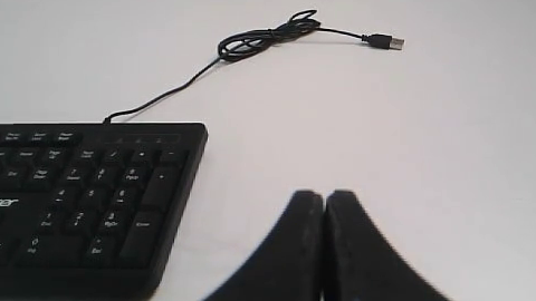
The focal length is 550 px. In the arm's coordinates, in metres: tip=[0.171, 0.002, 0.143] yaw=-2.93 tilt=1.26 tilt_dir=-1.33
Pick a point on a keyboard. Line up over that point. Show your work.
Keyboard: at (73, 205)
Where the gripper would land: below the image
Gap right in the image ≈ -0.146 m
Gap up in the image ≈ 0.139 m
Image right, in the arm's axes = (cos(yaw), sin(yaw)) = (cos(-2.93), sin(-2.93)) = (-0.978, -0.210)
Image up, in the arm's axes = (-sin(yaw), cos(yaw)) = (0.210, -0.978)
Move = gap right · image right + gap up · image up = -0.146 · (-0.978, -0.210) + 0.139 · (0.210, -0.978) = (0.172, -0.105) m
New position = tip + move = (0.171, 0.002) + (0.172, -0.105) = (0.343, -0.103) m
Distance to move = √(0.172² + (-0.105)²) = 0.202 m
Lined up to begin with (within 0.02 m)? 0.202 ≥ 0.02, so no
